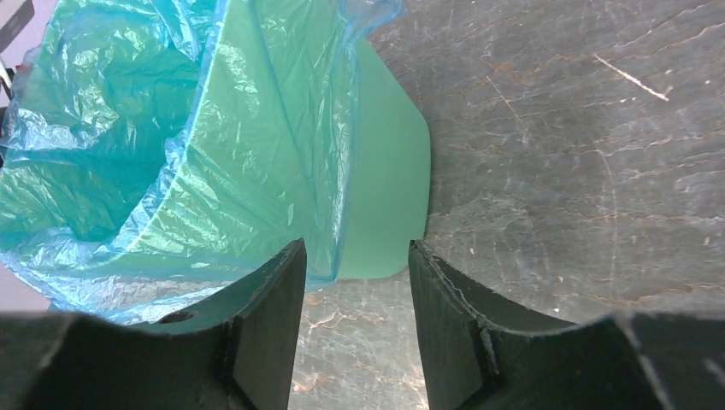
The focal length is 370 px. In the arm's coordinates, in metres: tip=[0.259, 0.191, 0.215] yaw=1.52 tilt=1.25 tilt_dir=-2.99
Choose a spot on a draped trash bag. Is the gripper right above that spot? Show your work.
Draped trash bag: pixel (214, 128)
Where the gripper would land: (483, 287)
Gap right in the picture ≈ -0.029 m
Gap up in the picture ≈ 0.038 m
Picture right, in the arm's axes = (cos(yaw), sin(yaw)) = (cos(1.52), sin(1.52)) = (0.051, 0.999)
Picture up, in the arm's axes = (-sin(yaw), cos(yaw)) = (-0.999, 0.051)
Move = gap right * picture right + gap up * picture up = -0.029 * (0.051, 0.999) + 0.038 * (-0.999, 0.051) = (-0.039, -0.027) m
Goal = tip + move = (0.259, 0.191) + (-0.039, -0.027) = (0.220, 0.164) m
Length of the move = sqrt((-0.039)^2 + (-0.027)^2) = 0.047 m
Lined up (within 0.02 m)? 0.047 >= 0.02, so no
